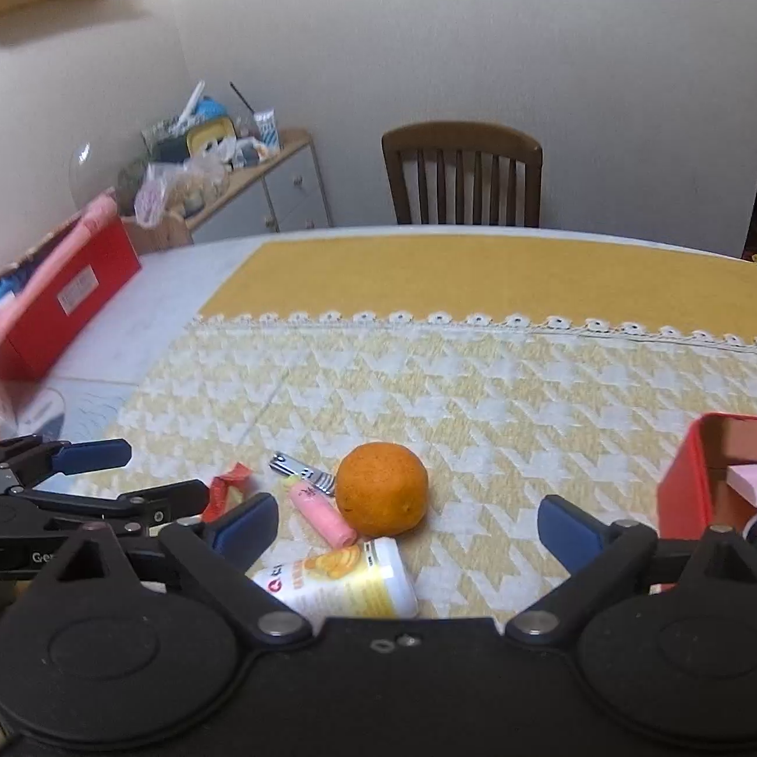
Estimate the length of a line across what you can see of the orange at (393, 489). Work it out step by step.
Physical size ≈ 5.0 cm
Endpoints: (335, 489), (428, 489)
Size in the image = 428 - 335 = 93 px
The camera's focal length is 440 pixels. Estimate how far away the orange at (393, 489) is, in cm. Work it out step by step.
Depth = focal length × physical size / size in the image = 440 × 5.0 / 93 = 23.7 cm
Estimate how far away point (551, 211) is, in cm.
109.3
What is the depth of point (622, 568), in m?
0.070
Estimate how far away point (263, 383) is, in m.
0.360
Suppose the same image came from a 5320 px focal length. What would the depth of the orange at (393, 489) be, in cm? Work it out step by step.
Depth = focal length × physical size / size in the image = 5320 × 5.0 / 93 = 286.0 cm
